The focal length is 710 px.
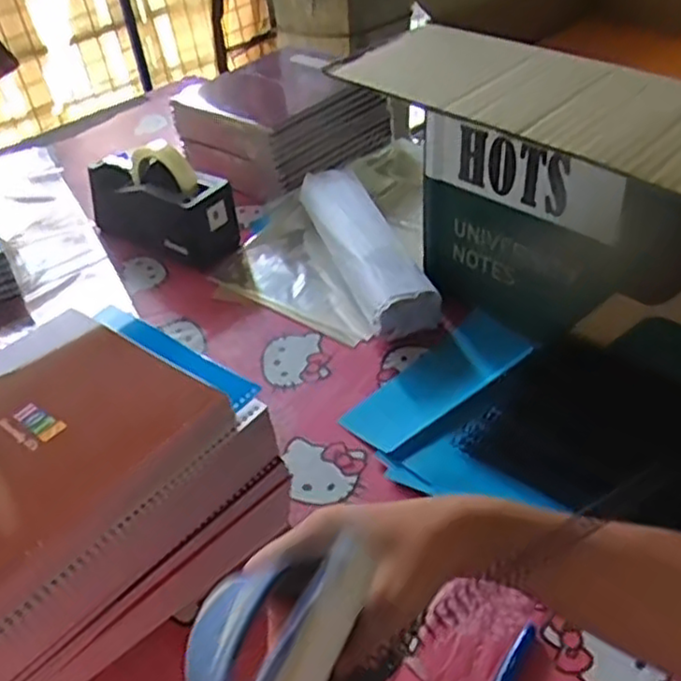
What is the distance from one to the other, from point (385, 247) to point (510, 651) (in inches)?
17.97

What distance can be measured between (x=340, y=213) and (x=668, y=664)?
0.611 metres

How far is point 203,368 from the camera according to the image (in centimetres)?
57.4

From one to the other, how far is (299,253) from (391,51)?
39.9 cm

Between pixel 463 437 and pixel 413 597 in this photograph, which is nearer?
pixel 413 597

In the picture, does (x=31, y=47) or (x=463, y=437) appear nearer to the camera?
(x=463, y=437)

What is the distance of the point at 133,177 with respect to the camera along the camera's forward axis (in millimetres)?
926

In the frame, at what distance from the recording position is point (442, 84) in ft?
2.115

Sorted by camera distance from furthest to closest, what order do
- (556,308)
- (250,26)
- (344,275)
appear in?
(250,26), (344,275), (556,308)

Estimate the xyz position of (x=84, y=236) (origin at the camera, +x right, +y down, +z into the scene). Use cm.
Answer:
(-37.0, -15.1, 103.2)

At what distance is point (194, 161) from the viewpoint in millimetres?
1079

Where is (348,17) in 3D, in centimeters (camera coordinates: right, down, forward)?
(2.3, -94.4, 208.6)

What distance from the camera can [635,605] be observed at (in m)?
0.360

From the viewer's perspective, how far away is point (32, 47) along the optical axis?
1782 mm

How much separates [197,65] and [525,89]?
5.899 feet

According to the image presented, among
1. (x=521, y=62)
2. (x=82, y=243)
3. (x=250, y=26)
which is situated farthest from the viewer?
(x=250, y=26)

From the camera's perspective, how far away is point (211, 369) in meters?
0.579

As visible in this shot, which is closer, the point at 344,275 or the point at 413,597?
the point at 413,597

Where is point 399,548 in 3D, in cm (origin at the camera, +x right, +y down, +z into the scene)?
(2.9, 10.2, 35.1)

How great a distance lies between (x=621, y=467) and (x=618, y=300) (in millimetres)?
154

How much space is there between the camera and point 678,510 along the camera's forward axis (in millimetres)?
637

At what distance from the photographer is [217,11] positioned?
2093 mm

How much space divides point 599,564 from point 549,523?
0.104 ft
